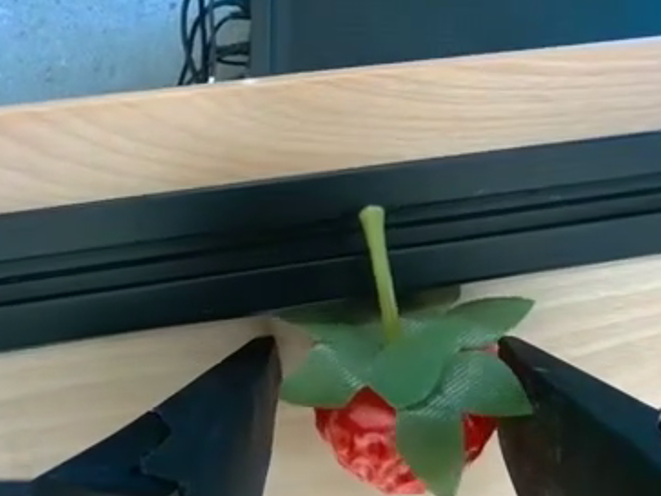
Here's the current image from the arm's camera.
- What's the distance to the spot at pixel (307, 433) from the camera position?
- The depth is 4.3 in.
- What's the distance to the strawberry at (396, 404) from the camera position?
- The depth is 3.2 in.
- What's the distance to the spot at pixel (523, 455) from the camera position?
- The depth is 3.3 in.
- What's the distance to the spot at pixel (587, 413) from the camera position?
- The depth is 2.9 in.
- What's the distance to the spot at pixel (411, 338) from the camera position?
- The depth is 3.5 in.
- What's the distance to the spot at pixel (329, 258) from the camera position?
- The depth is 3.7 in.
